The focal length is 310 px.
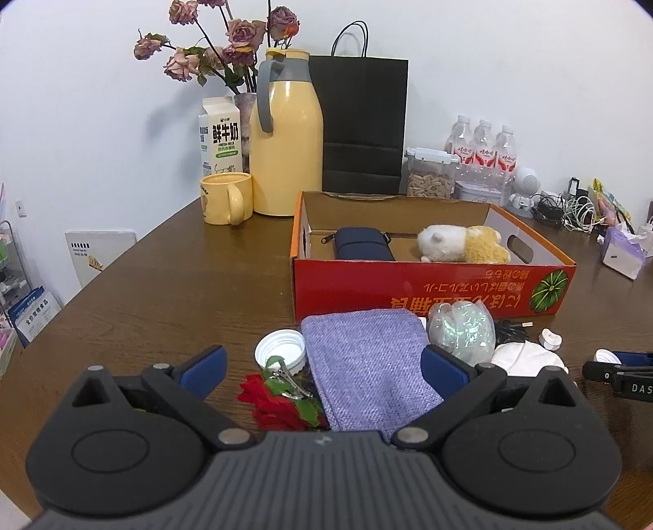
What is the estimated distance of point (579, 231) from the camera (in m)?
0.626

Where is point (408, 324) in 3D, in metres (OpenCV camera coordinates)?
(0.068, 0.042, 0.240)

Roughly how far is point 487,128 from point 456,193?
206mm

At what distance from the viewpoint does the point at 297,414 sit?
168mm

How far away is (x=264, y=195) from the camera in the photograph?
53.1cm

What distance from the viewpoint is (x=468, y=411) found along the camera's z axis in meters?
0.067

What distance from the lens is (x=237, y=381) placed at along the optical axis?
22.3 cm

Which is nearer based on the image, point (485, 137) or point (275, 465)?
point (275, 465)

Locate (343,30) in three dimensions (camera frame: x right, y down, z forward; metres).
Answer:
(0.044, -0.576, 0.555)

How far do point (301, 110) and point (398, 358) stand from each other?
1.429 ft

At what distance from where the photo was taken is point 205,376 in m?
0.114

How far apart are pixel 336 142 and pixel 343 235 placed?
309 mm

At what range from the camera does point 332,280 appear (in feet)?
0.844

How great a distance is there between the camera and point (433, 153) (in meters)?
0.602

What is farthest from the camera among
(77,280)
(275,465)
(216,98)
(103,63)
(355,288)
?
(77,280)

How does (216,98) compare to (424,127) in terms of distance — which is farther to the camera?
(424,127)

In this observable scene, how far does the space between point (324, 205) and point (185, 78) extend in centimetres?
38.6

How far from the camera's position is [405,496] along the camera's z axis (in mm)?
41

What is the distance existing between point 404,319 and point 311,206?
0.264 meters

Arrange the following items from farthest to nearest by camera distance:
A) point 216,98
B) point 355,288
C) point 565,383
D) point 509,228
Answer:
1. point 216,98
2. point 509,228
3. point 355,288
4. point 565,383

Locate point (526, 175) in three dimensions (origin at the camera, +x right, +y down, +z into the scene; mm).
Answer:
(519, -250, 630)

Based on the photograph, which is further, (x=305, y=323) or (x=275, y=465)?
(x=305, y=323)

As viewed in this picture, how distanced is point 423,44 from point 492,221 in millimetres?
481
